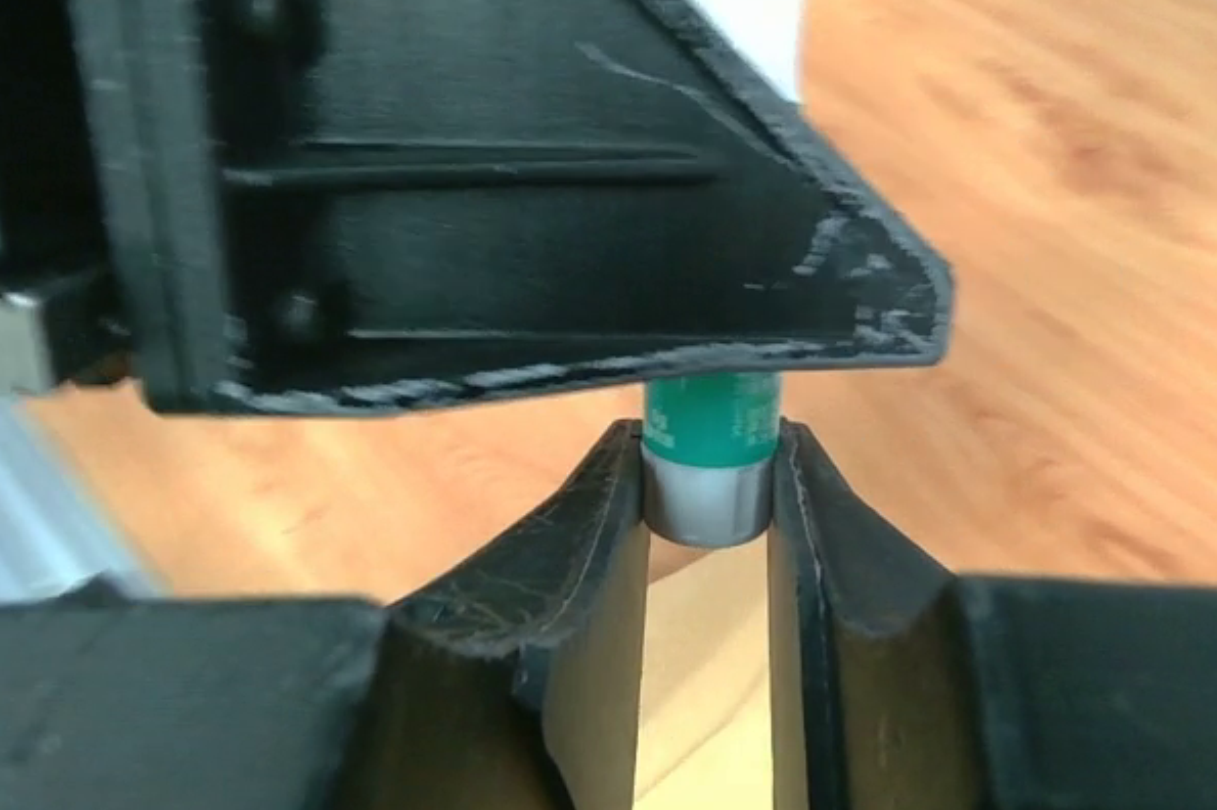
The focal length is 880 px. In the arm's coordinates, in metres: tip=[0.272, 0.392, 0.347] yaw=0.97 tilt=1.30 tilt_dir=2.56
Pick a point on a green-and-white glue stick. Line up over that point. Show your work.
Green-and-white glue stick: at (710, 424)
Going straight down, the gripper lands at: (670, 444)
Offset right in the picture ≈ 0.009 m
Offset up in the picture ≈ -0.006 m (measured in the arm's xy plane; from this camera angle, the point appears above the landing spot)
Picture right, in the arm's axes = (cos(yaw), sin(yaw)) = (cos(0.97), sin(0.97)) = (0.565, 0.825)
Picture up, in the arm's axes = (-sin(yaw), cos(yaw)) = (-0.825, 0.565)
Move = offset right · picture right + offset up · picture up = 0.009 · (0.565, 0.825) + (-0.006) · (-0.825, 0.565) = (0.010, 0.004) m
Goal = tip + move = (0.272, 0.392) + (0.010, 0.004) = (0.282, 0.396) m
Length of the move = √(0.010² + 0.004²) = 0.011 m
Lined up before moving (within 0.02 m)? 0.011 < 0.02, so yes
